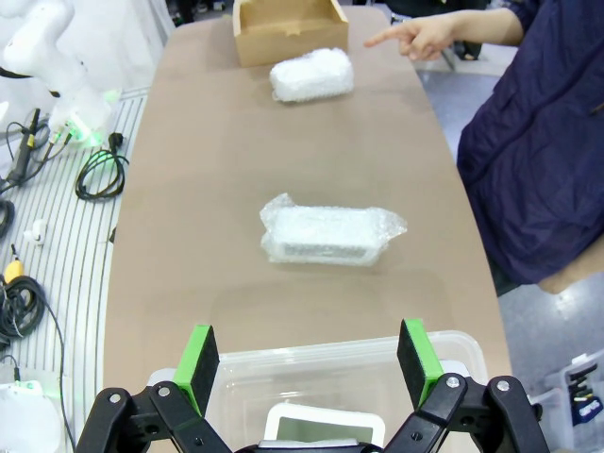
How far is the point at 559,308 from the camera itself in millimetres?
1303

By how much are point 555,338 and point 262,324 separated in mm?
1499

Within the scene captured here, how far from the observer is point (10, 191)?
76.4cm

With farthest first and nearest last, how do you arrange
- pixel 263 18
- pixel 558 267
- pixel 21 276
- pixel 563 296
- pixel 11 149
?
pixel 563 296 > pixel 11 149 > pixel 263 18 > pixel 21 276 > pixel 558 267

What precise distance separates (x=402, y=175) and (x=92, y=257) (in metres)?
0.651

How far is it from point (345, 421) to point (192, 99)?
2.130 feet

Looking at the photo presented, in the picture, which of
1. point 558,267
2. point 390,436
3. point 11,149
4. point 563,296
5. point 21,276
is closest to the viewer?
point 390,436

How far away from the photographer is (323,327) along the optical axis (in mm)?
451

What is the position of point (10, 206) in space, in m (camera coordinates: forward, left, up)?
(0.716, 0.822, 0.080)

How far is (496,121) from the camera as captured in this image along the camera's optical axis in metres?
0.534

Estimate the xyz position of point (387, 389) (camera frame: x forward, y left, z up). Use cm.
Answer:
(41.4, -11.1, -20.4)

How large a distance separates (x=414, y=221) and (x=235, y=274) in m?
0.283

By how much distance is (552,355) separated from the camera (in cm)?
120.9

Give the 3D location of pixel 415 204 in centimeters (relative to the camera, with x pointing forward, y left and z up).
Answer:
(52.9, -18.0, 4.8)

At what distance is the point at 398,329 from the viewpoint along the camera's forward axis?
0.445 m

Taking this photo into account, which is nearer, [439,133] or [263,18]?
[439,133]

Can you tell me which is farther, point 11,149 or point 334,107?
point 11,149

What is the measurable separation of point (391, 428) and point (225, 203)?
0.416 m

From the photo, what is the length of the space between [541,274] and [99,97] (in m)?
1.150

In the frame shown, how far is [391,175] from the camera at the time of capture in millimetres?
555

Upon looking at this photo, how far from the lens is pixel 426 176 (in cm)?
55.2

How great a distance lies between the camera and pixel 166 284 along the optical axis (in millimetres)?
486

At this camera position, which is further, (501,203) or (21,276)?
(21,276)
